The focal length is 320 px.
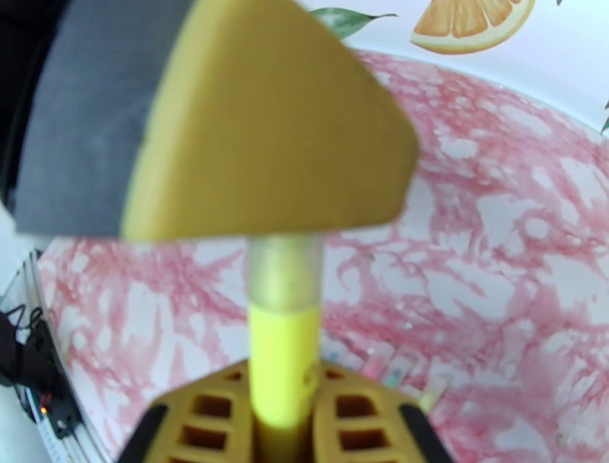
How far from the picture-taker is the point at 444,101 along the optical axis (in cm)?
37.1

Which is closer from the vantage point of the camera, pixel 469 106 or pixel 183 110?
pixel 183 110

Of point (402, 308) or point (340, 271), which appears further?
point (340, 271)

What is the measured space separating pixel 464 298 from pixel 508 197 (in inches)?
4.92

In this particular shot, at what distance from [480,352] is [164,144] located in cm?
26.8

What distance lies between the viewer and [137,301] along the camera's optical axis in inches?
13.23

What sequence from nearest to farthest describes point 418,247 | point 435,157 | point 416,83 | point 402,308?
point 402,308, point 418,247, point 435,157, point 416,83

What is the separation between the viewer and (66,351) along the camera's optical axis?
0.324 m

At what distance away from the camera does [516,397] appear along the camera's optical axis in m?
0.166

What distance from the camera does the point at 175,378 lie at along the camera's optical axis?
0.267 meters

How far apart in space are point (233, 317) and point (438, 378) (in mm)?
194

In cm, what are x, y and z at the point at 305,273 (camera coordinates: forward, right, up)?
(5.4, 0.3, -0.9)

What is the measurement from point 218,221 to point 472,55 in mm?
532

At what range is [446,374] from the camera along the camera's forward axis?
0.203 meters

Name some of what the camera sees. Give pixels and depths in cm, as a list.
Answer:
- yellow pen (283, 366): 5.8 cm

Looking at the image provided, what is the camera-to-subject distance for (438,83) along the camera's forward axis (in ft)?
1.301

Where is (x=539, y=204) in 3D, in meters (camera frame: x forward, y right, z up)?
(0.249, 0.266, 0.015)

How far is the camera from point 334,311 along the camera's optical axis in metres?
0.265
